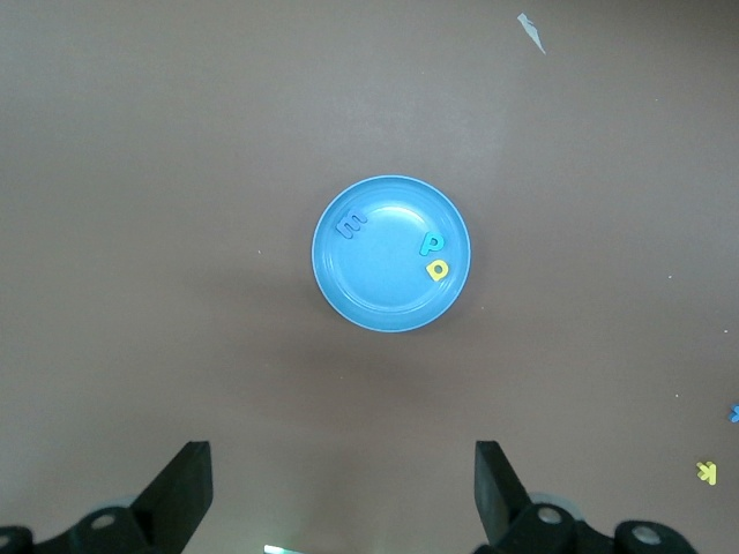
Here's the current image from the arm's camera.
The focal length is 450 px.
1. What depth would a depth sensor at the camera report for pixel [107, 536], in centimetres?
9.8 centimetres
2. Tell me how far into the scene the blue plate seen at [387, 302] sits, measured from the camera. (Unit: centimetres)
58.7 centimetres
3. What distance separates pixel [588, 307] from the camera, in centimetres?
59.2 centimetres
